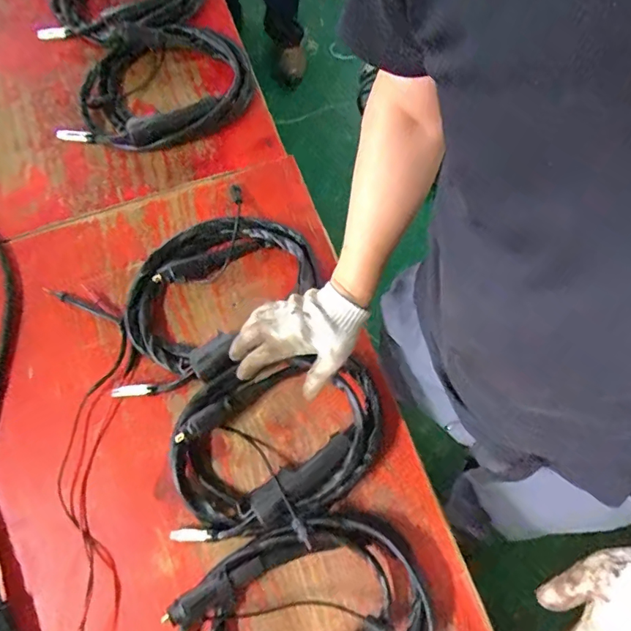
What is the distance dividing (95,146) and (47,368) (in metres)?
0.390

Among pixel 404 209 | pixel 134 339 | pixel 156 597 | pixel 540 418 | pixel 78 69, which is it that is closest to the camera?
pixel 540 418

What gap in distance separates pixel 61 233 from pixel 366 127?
0.533 m

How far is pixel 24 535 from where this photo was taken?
2.137 feet

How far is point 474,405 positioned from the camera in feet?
1.580

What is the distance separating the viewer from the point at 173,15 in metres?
0.937

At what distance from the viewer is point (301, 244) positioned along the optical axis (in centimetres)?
73.2

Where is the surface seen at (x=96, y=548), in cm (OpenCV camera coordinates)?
(-29.6, 31.5, 64.0)

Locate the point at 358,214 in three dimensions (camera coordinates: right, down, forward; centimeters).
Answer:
(5.1, -12.0, 56.7)

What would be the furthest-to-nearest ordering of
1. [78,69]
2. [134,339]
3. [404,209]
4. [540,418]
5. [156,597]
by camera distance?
[78,69]
[134,339]
[156,597]
[404,209]
[540,418]

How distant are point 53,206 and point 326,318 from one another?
0.544 meters

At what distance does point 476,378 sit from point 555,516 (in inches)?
8.89

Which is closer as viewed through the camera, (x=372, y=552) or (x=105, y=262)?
(x=372, y=552)

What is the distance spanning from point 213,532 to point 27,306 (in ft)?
1.434

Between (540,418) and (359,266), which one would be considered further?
(359,266)

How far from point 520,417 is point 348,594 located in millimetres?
345

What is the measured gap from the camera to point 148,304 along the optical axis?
0.715 m

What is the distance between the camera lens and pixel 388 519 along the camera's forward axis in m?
0.648

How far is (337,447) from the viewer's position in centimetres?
63.3

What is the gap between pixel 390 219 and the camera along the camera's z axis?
548mm

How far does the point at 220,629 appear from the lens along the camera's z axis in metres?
0.594

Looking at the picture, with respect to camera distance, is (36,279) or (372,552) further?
(36,279)

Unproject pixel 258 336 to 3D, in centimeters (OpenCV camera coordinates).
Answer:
(-7.2, 2.6, 60.0)
